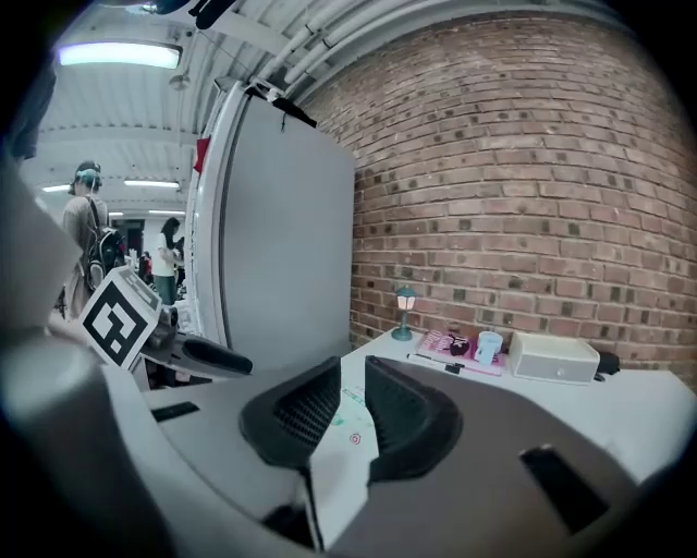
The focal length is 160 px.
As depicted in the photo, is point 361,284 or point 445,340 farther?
point 361,284

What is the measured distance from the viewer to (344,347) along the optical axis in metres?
0.73

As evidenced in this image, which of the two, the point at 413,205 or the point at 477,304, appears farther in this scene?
the point at 413,205

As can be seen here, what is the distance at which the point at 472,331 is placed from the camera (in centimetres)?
47.0

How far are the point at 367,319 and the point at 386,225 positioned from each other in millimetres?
435

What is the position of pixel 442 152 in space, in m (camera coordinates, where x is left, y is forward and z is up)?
(-0.343, 0.479, 0.472)

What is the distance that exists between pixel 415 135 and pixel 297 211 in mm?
584

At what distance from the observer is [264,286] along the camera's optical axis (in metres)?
0.43

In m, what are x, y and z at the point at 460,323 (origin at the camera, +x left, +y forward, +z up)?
(-0.376, 0.497, -0.155)

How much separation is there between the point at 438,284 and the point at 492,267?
191mm

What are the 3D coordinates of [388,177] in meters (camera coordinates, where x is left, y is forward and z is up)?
(-0.161, 0.637, 0.437)

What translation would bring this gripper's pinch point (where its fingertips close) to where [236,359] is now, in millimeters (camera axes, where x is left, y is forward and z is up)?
(150, 81, -59)

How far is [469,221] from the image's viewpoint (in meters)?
0.46

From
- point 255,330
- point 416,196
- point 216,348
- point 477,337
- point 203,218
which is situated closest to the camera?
point 216,348

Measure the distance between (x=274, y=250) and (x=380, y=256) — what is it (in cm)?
42.6

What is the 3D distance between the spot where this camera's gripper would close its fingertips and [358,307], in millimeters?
688

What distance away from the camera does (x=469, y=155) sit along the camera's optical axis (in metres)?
0.42

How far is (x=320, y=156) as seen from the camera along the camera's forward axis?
0.52 m

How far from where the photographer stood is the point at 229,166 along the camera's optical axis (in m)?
0.31

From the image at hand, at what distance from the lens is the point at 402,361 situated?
1.355 ft

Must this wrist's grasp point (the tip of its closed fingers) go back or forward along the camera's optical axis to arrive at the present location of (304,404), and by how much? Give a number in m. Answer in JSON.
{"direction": "back", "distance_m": 0.042}

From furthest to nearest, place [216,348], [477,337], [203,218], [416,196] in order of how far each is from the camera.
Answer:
1. [416,196]
2. [477,337]
3. [203,218]
4. [216,348]

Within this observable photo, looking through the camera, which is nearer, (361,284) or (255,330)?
(255,330)

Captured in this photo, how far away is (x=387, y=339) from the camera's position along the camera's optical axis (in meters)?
0.55

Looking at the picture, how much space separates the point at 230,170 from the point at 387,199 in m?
0.57

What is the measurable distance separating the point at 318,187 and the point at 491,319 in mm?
734

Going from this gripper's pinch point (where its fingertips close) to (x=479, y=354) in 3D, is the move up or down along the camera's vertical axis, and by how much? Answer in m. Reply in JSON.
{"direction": "down", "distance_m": 0.142}
